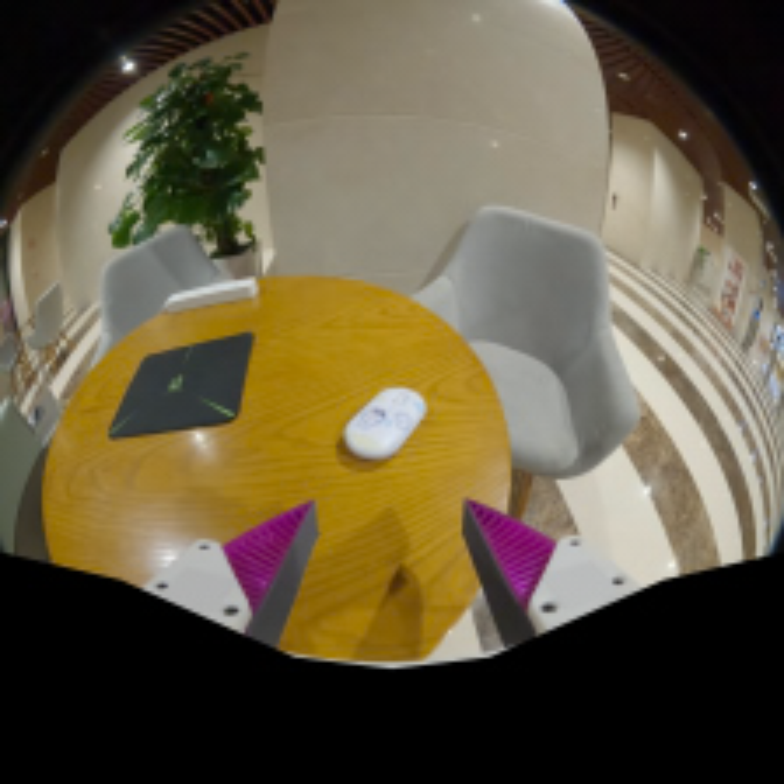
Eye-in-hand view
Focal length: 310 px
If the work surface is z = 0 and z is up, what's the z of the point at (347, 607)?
0.000 m.
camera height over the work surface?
0.266 m.
